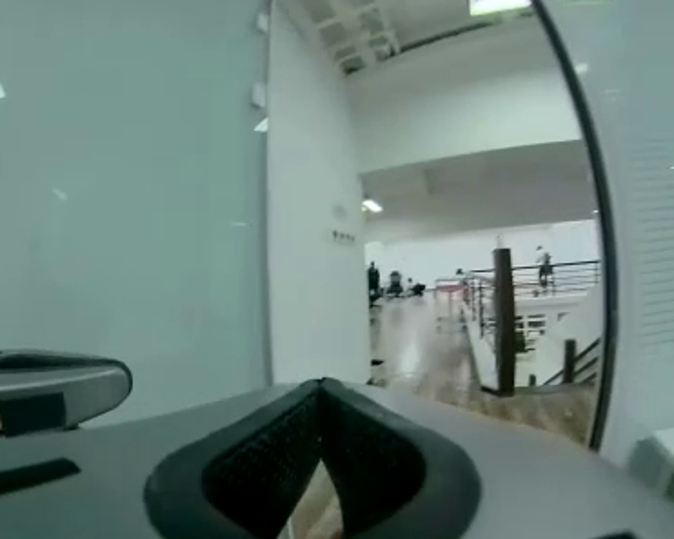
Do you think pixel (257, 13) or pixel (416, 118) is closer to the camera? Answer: pixel (257, 13)
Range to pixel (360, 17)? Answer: 1.90 metres
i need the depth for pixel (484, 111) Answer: 2.22 metres
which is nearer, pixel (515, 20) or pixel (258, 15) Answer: pixel (258, 15)
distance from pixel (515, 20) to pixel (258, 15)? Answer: 2.79 metres
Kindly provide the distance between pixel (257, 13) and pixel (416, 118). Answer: 2.08 metres
